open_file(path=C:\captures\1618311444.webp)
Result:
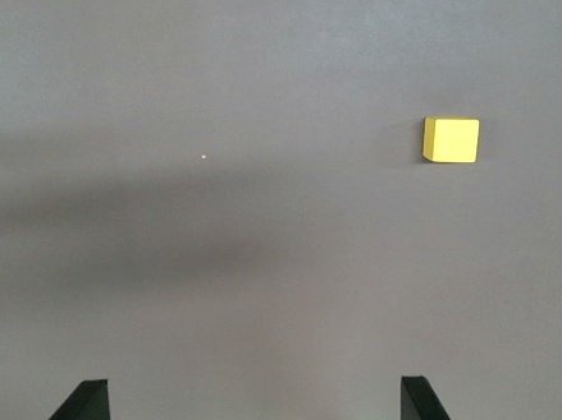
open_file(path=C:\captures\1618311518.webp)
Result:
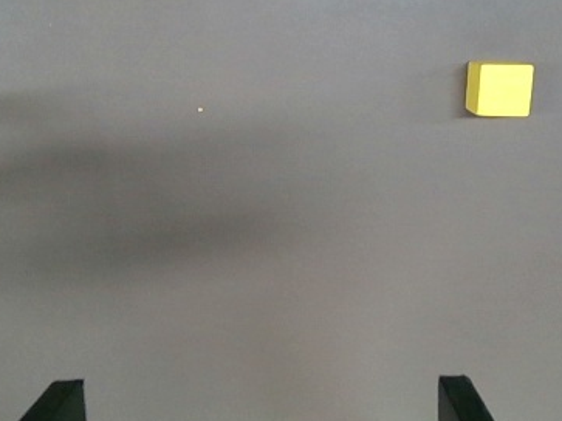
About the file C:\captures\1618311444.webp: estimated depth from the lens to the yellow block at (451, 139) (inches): 22
